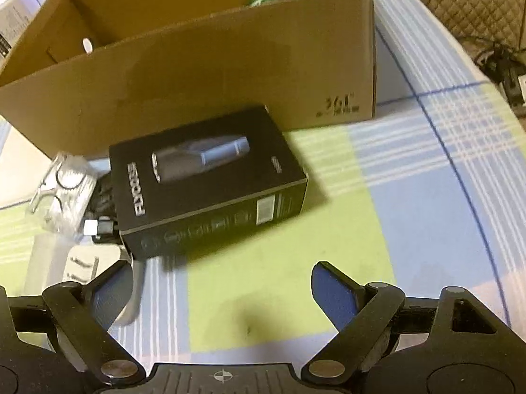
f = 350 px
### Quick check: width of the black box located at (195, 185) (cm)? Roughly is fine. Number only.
9

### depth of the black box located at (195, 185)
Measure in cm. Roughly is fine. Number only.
23

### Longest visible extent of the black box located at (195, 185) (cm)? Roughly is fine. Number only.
12

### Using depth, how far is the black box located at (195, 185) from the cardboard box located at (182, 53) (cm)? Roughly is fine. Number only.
9

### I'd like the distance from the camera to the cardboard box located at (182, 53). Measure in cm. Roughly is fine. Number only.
23

